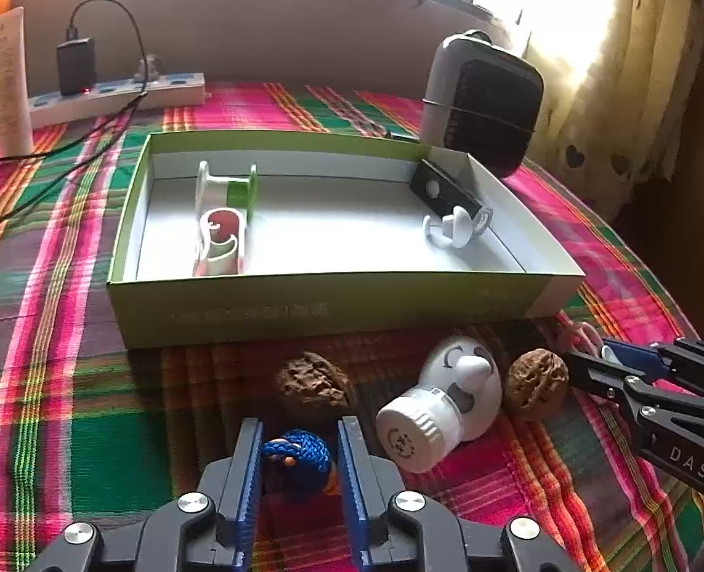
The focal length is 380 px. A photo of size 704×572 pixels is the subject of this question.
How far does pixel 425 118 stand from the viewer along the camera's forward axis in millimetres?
327

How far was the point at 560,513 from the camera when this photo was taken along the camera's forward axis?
122 mm

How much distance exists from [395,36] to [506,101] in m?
0.371

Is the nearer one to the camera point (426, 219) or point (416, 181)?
point (426, 219)

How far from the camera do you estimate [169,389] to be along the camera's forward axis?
0.124 metres

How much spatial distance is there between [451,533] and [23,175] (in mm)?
349

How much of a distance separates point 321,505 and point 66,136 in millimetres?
387

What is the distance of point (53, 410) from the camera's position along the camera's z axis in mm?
103

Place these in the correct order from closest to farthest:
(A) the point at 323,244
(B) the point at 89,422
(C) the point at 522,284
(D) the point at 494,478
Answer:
1. (B) the point at 89,422
2. (D) the point at 494,478
3. (C) the point at 522,284
4. (A) the point at 323,244

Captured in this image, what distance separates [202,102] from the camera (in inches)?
14.39

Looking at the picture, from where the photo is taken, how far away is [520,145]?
33.6 centimetres

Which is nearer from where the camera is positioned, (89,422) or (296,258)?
(89,422)

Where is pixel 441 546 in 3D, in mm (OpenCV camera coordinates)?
(19, 49, 60)

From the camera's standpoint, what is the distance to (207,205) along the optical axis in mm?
185

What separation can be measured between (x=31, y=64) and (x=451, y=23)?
71.0 centimetres

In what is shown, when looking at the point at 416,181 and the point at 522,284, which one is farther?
the point at 416,181

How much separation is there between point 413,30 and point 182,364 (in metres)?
0.675

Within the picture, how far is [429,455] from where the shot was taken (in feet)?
0.364

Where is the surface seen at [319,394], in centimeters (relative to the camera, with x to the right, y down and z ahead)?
(-1.0, 3.4, 11.6)

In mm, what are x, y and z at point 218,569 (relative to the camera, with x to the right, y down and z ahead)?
(-24, 54, 55)

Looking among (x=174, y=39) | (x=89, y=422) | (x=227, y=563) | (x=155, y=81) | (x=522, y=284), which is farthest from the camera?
(x=174, y=39)

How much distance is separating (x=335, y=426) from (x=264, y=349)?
0.047 m

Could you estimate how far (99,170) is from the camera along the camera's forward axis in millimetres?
228
